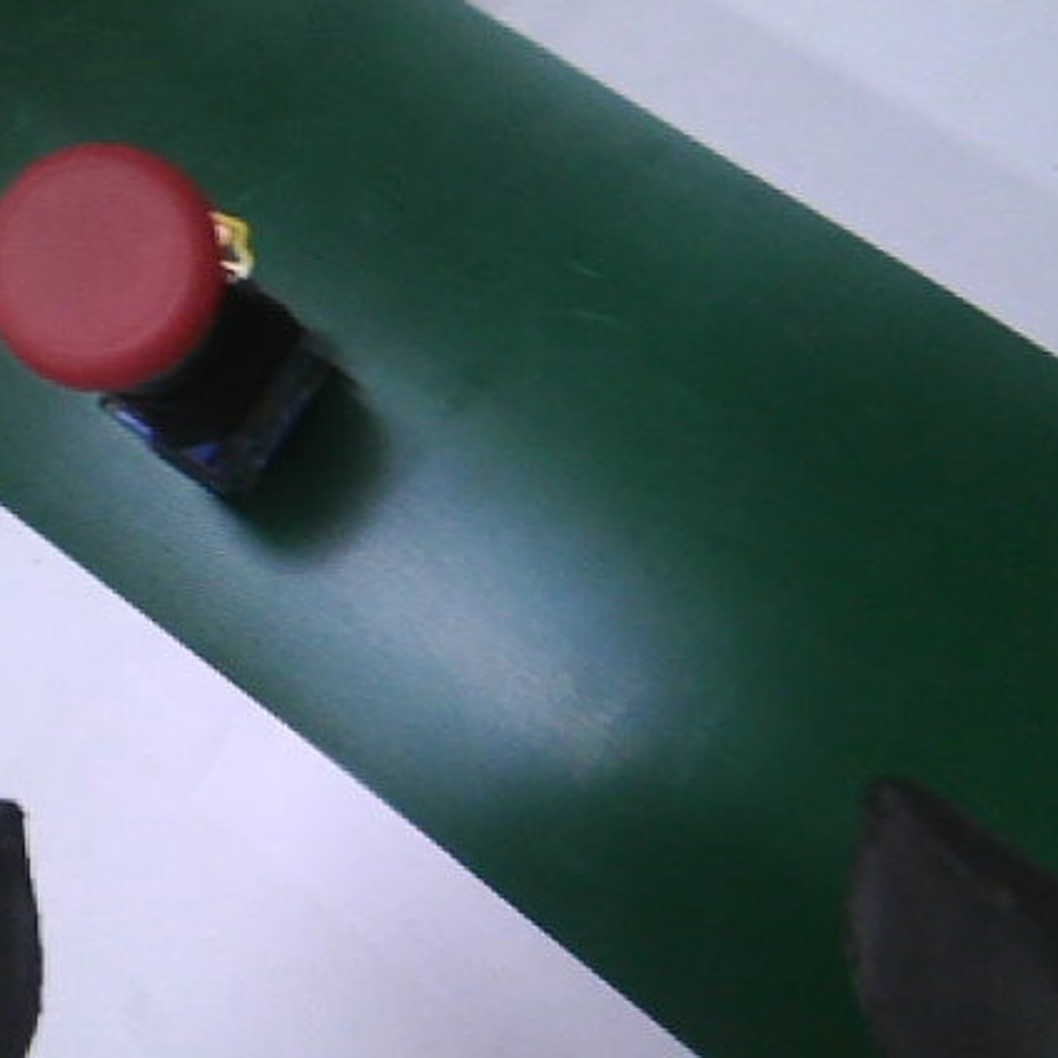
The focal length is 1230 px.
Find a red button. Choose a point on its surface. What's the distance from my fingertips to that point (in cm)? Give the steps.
Where the fingertips would meet: pixel (467, 887), depth ≈ 11.7 cm
Red button: pixel (86, 278), depth ≈ 14.5 cm
Ahead = object depth - fingertip depth = 14.5 - 11.7 = 2.8 cm
Right of the fingertips ≈ -4.4 cm
Down from the fingertips ≈ -6.4 cm
Total distance = sqrt(ahead^2 + right^2 + down^2) = sqrt(2.8^2 + (-4.4)^2 + (-6.4)^2) = 8.3 cm
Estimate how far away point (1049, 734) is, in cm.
22.7
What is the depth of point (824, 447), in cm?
24.0
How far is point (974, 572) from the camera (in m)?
0.233
